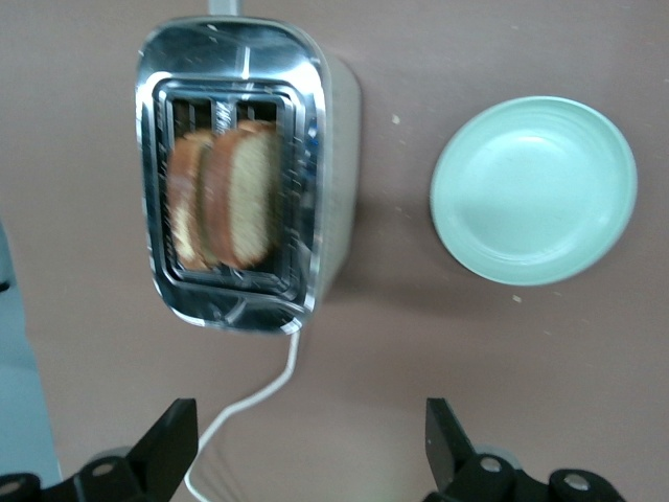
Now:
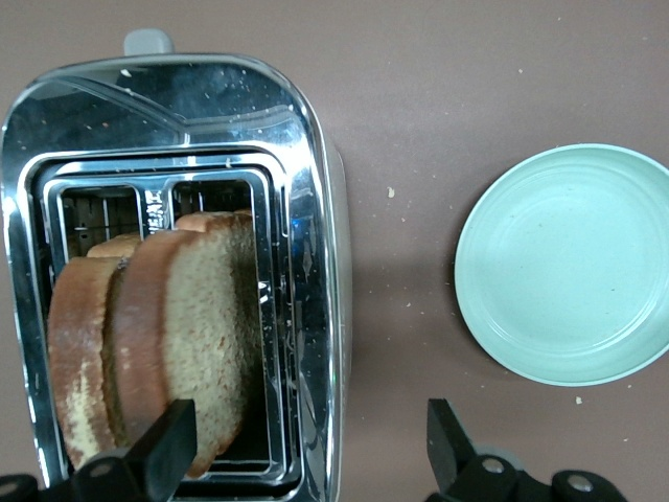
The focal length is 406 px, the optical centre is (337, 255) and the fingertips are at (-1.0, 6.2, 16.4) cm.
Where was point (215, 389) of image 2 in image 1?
[252, 225]
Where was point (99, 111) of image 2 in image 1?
[196, 50]
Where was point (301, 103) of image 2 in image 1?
[316, 55]
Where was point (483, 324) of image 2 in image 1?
[451, 230]
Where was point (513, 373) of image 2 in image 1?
[468, 270]
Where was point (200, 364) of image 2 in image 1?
[245, 207]
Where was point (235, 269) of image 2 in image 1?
[270, 158]
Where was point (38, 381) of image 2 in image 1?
[151, 208]
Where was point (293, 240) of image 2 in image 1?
[304, 143]
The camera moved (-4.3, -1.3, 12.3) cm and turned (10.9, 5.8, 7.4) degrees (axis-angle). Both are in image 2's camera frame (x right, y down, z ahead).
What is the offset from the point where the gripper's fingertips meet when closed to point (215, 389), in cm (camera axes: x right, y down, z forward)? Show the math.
Same point in image 1: (252, 225)
Lens distortion: small
Without the rotation = (252, 225) rotated by (-10.9, -5.8, -7.4) degrees = (209, 317)
Disparity in y = 317 − 389 = -72 px
Pixels from centre = 317 − 255 = 62 px
Depth = (focal length × move down − pixels from centre × move ahead) ÷ disparity = (406 × (-1.3) − 62 × 12.3) ÷ (-72) = (-527.8 − 762.6) ÷ (-72) = -1290.4 ÷ (-72) = 17.9 cm
Right of the camera = (x − centre x) × depth ÷ focal length = (215 − 337) × 17.9 ÷ 406 = -5.4 cm
Down from the camera = (y − centre y) × depth ÷ focal length = (389 − 255) × 17.9 ÷ 406 = 5.9 cm
Offset = (right, down, depth) − fingertips = (-5.4, 5.9, 17.9) − (-1.0, 6.2, 16.4) = (-4.4, -0.3, 1.5) cm
Would the fingertips close on that exact spot? maybe
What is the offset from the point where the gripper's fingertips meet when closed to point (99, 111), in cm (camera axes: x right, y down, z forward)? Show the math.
Same point in image 1: (196, 50)
Lens distortion: small
Without the rotation = (196, 50) rotated by (-10.9, -5.8, -7.4) degrees = (140, 154)
Disparity in y = 154 − 111 = 43 px
Pixels from centre = 154 − 255 = -101 px
Depth = (focal length × move down − pixels from centre × move ahead) ÷ disparity = (406 × (-1.3) − (-101) × 12.3) ÷ 43 = (-527.8 − (-1242.3)) ÷ 43 = 714.5 ÷ 43 = 16.6 cm
Right of the camera = (x − centre x) × depth ÷ focal length = (99 − 337) × 16.6 ÷ 406 = -9.7 cm
Down from the camera = (y − centre y) × depth ÷ focal length = (111 − 255) × 16.6 ÷ 406 = -5.9 cm
Offset = (right, down, depth) − fingertips = (-9.7, -5.9, 16.6) − (-1.0, 6.2, 16.4) = (-8.7, -12.1, 0.2) cm
Would the fingertips close on that exact spot? no
